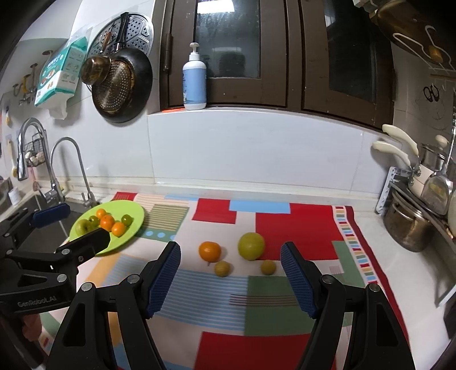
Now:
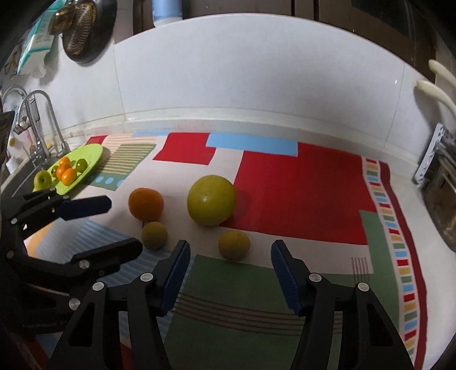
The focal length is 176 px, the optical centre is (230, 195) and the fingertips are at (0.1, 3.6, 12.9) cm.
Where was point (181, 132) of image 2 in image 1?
[208, 198]
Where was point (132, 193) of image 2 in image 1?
[201, 245]
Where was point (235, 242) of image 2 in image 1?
[269, 266]
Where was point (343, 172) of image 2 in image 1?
[320, 218]
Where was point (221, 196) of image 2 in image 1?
[259, 243]
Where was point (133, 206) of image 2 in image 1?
[203, 253]
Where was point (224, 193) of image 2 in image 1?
[261, 241]
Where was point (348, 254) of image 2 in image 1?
[327, 265]
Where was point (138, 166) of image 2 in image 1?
[182, 225]
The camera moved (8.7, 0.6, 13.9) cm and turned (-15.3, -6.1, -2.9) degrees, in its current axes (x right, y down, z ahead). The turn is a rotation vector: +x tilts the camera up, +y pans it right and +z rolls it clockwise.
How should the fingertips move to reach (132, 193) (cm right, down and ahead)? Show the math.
In image 1: (201, 245)
Lens distortion: too large to triangulate
Depth ≈ 16.9 cm
Right of the camera ≈ -10.6 cm
Down from the camera ≈ -0.2 cm
From the fingertips = (right, down, depth) - fingertips = (-10.6, -0.2, 16.9) - (0.1, 3.6, 12.9) = (-10.7, -3.8, 4.0) cm
Between the fingers? no
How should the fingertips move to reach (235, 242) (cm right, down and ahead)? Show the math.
In image 1: (269, 266)
Lens distortion: too large to triangulate
Depth ≈ 14.1 cm
Right of the camera = (x - centre x) * depth / focal length = (235 - 230) * 14.1 / 176 = 0.4 cm
Down from the camera = (y - centre y) * depth / focal length = (242 - 195) * 14.1 / 176 = 3.8 cm
From the fingertips = (right, down, depth) - fingertips = (0.4, 3.8, 14.1) - (0.1, 3.6, 12.9) = (0.3, 0.2, 1.2) cm
Between the fingers? maybe
